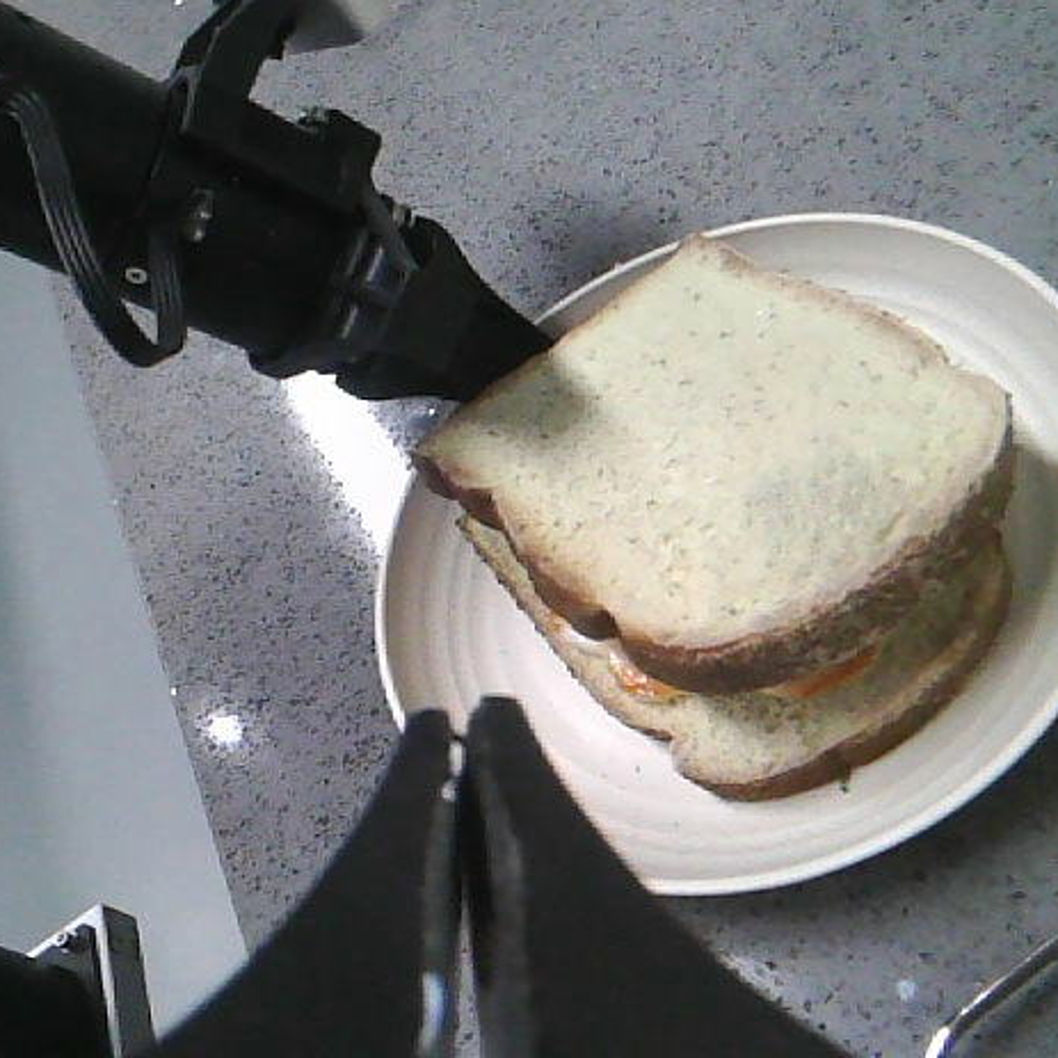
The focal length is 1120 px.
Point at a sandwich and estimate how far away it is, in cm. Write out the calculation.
Position in the image: (739, 492)
Endpoints: (567, 663), (952, 362)
Span in pixels = sqrt((952 - 567)^2 + (663 - 362)^2) = 489 px
Actual span ≈ 11.9 cm
Distance = focal length * actual span / span in pixels = 1120 * 11.9 / 489 = 27.3 cm
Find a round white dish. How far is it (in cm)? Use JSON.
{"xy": [453, 636], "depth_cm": 33.1}
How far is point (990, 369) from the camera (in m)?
0.296
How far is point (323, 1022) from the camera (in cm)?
6.3
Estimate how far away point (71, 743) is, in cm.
159.4
